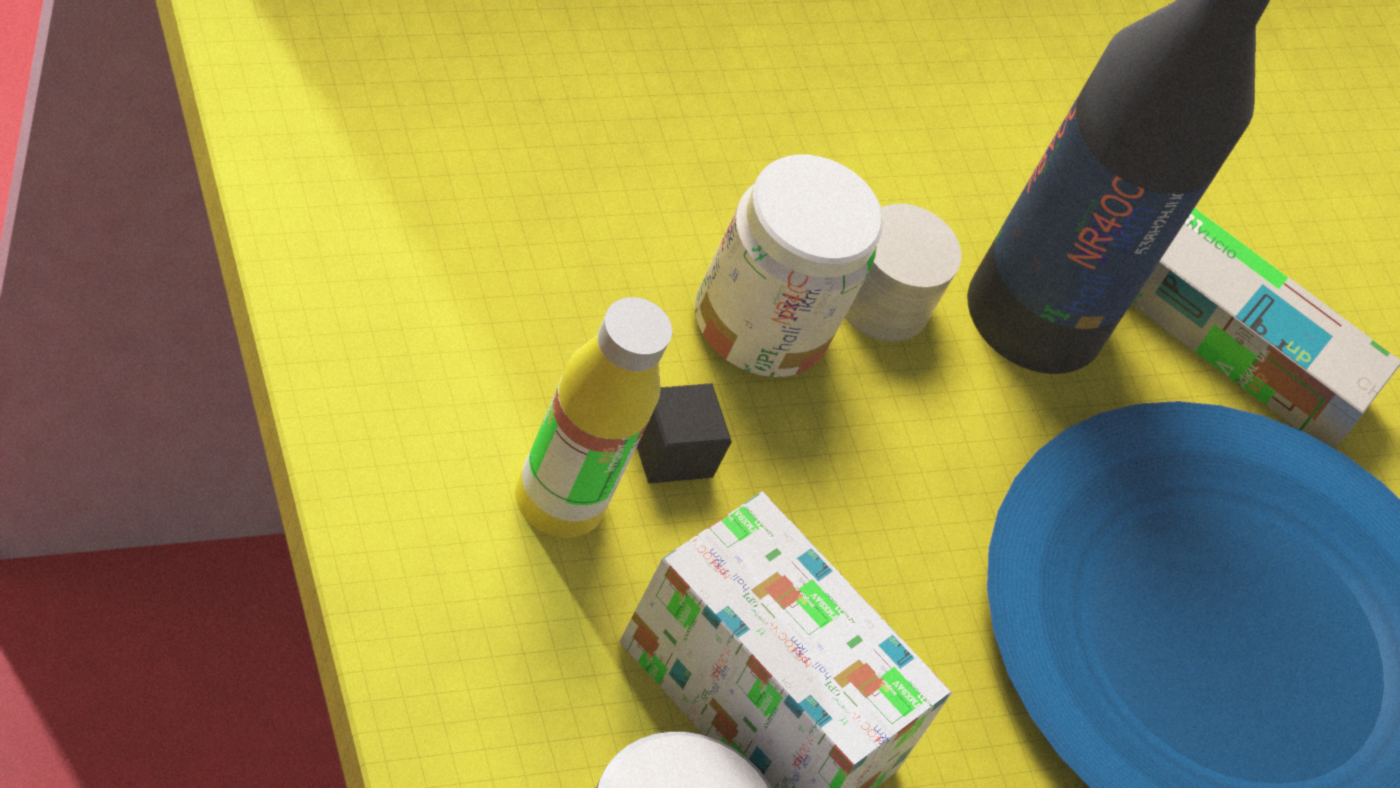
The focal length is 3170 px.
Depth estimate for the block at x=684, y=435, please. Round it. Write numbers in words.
Five feet.
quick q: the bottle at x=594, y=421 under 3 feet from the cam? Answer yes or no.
No.
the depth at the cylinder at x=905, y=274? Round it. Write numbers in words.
Five feet.
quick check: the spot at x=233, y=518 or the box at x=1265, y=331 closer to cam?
The box at x=1265, y=331.
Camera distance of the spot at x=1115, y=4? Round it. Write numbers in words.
Six feet.
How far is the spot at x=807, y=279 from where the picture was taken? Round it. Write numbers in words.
Five feet.
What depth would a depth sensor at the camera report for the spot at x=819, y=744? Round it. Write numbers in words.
Four feet.
